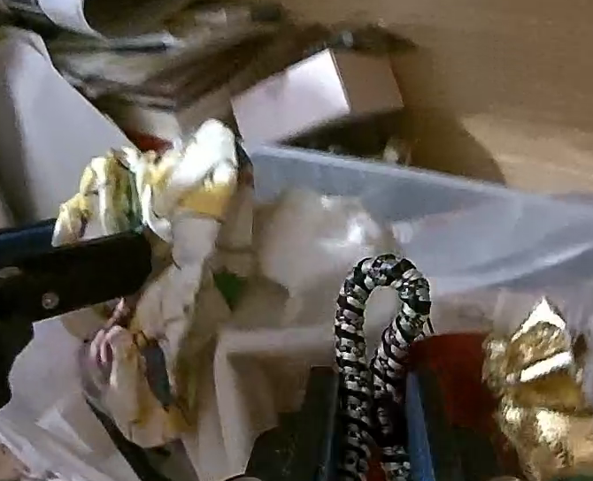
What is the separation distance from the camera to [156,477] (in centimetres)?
17.6

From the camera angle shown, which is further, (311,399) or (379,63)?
(379,63)

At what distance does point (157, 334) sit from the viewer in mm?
137

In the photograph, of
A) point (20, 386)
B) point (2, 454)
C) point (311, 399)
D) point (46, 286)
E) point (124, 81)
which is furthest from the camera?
point (124, 81)

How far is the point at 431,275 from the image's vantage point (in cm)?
26.2

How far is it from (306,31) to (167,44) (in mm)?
77

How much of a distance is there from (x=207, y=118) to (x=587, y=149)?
0.713 ft

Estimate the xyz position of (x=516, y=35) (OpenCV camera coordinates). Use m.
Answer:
(0.116, -0.112, 0.264)

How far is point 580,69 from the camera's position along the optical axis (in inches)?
9.98

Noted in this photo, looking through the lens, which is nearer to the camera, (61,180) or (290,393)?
(290,393)

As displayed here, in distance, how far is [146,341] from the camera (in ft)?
0.457

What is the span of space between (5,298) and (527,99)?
274mm

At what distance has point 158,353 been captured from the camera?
0.135 meters

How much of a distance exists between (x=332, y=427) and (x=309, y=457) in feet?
0.034

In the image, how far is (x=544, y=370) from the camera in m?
0.113

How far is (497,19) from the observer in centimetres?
26.6

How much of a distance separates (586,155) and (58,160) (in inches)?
11.87

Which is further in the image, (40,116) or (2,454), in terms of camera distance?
(40,116)

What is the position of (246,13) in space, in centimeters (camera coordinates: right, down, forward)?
(-3.4, -14.0, 31.8)

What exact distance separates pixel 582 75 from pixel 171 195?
230 millimetres

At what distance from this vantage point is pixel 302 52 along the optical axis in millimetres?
280

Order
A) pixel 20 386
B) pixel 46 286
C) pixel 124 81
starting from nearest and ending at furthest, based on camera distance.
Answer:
1. pixel 46 286
2. pixel 20 386
3. pixel 124 81

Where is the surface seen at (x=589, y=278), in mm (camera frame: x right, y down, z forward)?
(141, 18, 237)
